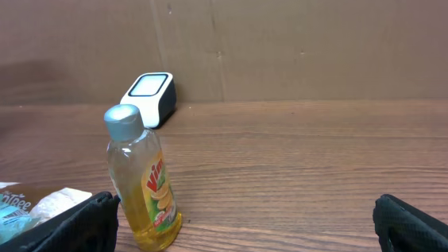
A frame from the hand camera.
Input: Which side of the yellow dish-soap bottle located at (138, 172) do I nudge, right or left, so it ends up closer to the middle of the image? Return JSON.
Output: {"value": "left"}
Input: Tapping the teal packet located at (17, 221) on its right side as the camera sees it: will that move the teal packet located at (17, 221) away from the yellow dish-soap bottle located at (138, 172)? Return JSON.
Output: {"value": "yes"}
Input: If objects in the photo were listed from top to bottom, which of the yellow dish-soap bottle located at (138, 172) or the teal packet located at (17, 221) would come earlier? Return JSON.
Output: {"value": "the yellow dish-soap bottle"}
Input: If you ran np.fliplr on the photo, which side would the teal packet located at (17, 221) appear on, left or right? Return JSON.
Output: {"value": "right"}
